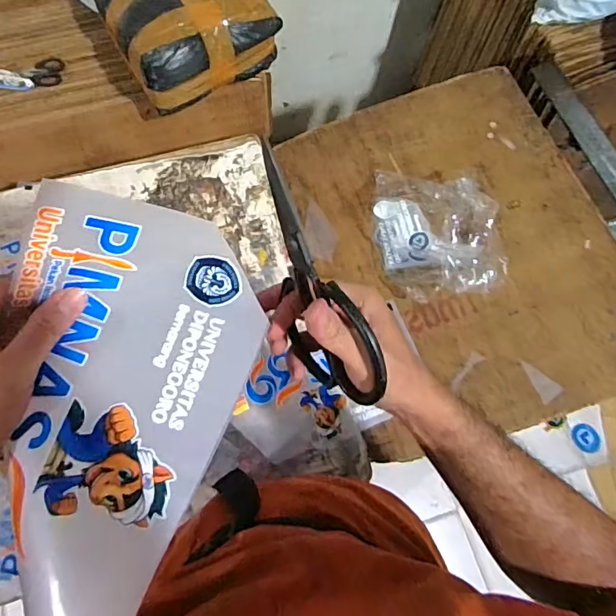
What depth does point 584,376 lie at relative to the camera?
72.1 cm

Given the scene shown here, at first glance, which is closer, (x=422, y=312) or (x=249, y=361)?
(x=249, y=361)

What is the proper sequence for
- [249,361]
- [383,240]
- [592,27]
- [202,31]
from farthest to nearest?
[592,27], [383,240], [202,31], [249,361]

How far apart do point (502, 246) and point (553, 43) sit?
46.8 centimetres

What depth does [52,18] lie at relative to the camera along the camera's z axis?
33.29 inches

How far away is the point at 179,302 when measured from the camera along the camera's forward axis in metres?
0.309

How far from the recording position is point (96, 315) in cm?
30.0

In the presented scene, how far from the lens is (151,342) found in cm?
30.4

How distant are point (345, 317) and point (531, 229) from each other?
0.578 meters

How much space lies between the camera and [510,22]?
1.025m

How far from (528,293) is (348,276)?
0.268 metres

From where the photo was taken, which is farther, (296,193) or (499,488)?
(296,193)

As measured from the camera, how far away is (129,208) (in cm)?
27.8

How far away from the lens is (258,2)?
71.0 centimetres

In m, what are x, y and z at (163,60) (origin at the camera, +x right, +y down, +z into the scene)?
(-0.214, -0.366, 0.666)

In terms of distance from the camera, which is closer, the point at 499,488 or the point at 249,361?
the point at 249,361

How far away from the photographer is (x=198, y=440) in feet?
0.986

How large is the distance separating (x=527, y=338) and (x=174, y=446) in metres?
0.599

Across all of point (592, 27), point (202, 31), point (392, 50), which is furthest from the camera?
point (392, 50)

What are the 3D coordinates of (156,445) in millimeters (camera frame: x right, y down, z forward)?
(-92, 81, 294)

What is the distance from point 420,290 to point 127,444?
548 mm

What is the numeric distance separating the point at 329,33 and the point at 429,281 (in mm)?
996

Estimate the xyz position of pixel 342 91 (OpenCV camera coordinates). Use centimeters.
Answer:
(11.4, -73.8, 159.1)
